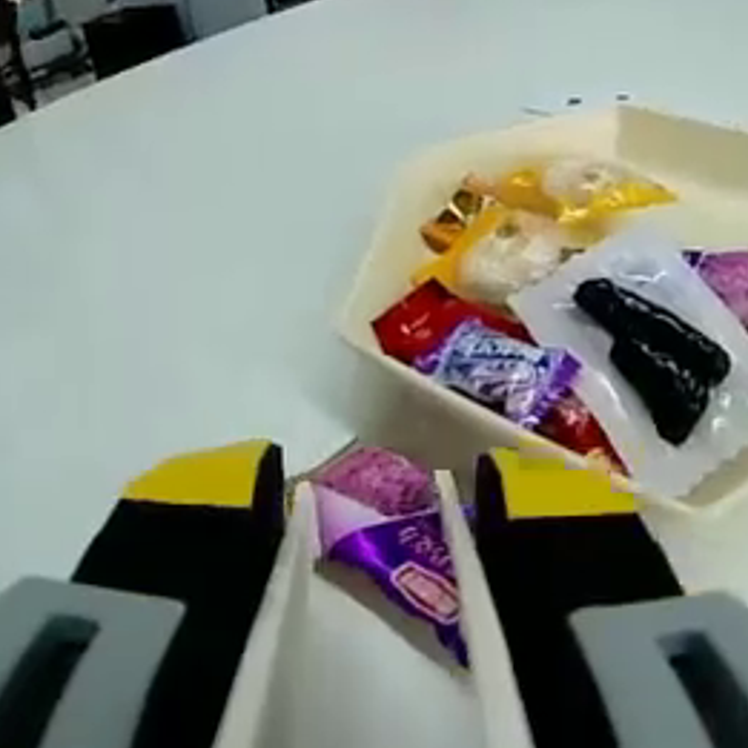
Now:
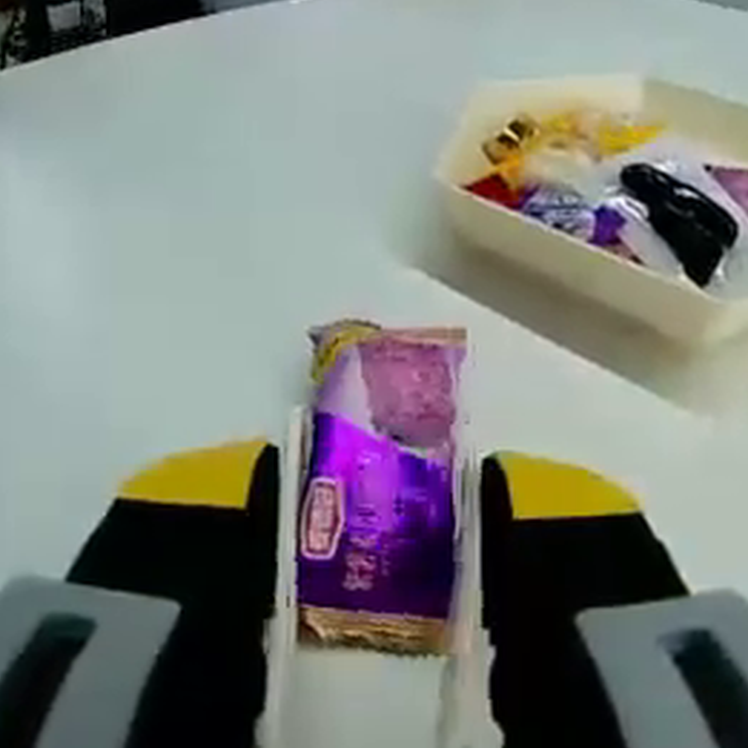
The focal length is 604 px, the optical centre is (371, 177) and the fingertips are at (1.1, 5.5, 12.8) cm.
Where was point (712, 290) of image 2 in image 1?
[697, 446]
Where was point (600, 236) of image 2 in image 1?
[544, 396]
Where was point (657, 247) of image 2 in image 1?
[622, 397]
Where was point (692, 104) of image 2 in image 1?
[679, 138]
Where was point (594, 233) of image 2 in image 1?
[536, 395]
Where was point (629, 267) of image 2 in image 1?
[574, 458]
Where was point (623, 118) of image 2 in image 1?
[590, 181]
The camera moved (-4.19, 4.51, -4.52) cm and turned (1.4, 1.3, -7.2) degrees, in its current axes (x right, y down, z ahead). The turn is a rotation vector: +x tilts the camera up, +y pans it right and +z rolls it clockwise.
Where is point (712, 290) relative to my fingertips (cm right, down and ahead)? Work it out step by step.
Match in image 1: (697, 446)
Lens distortion: too large to triangulate
Depth ~ 17.2 cm
Right of the camera ~ 11.1 cm
Down from the camera ~ 3.7 cm
Offset = (right, down, depth) - fingertips = (11.1, 3.7, 17.2) - (1.1, 5.5, 12.8) = (10.0, -1.8, 4.4) cm
Between the fingers? no
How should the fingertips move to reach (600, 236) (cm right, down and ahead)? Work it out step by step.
Match in image 1: (544, 396)
Lens distortion: large, but it has little effect on this depth
Corrected for the turn = (544, 396) rotated by (-1.4, -1.3, 7.2) degrees = (501, 431)
Parallax in y = 431 - 236 = 195 px
Pixels from centre = 431 - 177 = 254 px
Depth = (focal length * move down - pixels from centre * move ahead) / parallax = (604 * 4.51 - 254 * (-4.52)) / 195 = (2724.04 - (-1148.08)) / 195 = 3872.12 / 195 = 19.9 cm
Right of the camera ~ 7.9 cm
Down from the camera ~ 2.0 cm
Offset = (right, down, depth) - fingertips = (7.9, 2.0, 19.9) - (1.1, 5.5, 12.8) = (6.8, -3.5, 7.1) cm
Between the fingers? no
